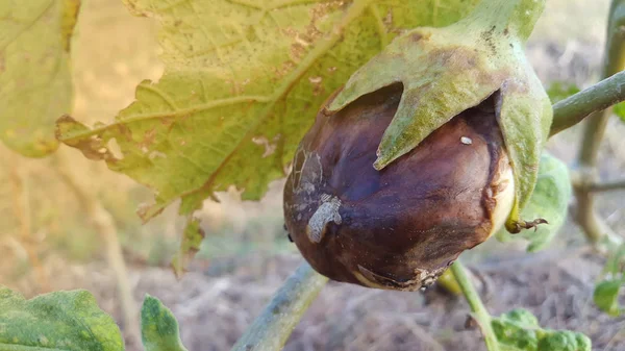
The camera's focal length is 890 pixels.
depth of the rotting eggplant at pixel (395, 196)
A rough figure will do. 0.27 m, roughly.
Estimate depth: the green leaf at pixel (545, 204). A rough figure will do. Looks like 0.36 m.
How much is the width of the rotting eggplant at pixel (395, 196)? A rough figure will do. Somewhere near 0.07 m.
